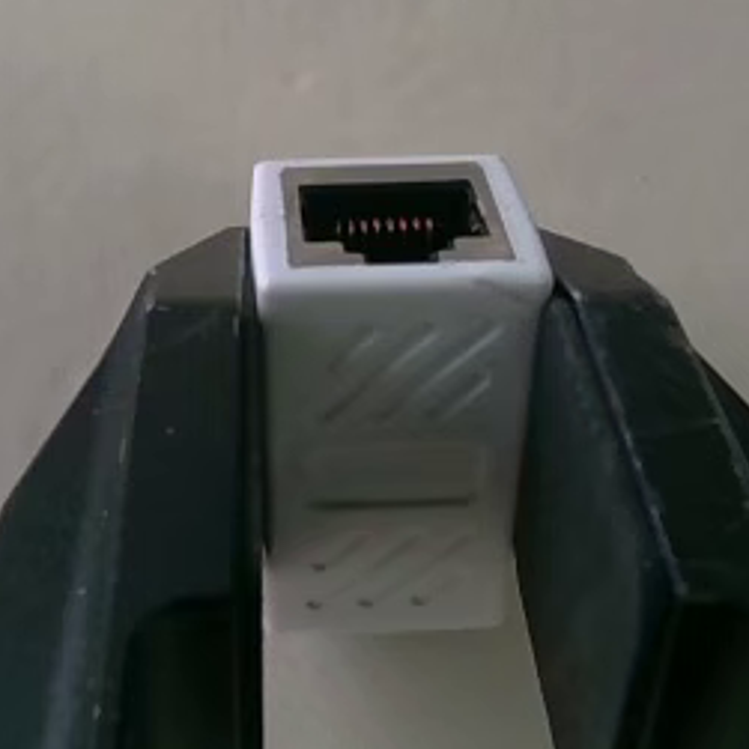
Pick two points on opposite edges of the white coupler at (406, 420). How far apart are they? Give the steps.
Actual span ≈ 3.7 cm
Edges: (400, 160), (411, 631)
Apparent span = √((411 − 400)² + (631 − 160)²) = 471 px
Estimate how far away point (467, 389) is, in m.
0.082
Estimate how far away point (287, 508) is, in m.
0.086
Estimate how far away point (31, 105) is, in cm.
12.0
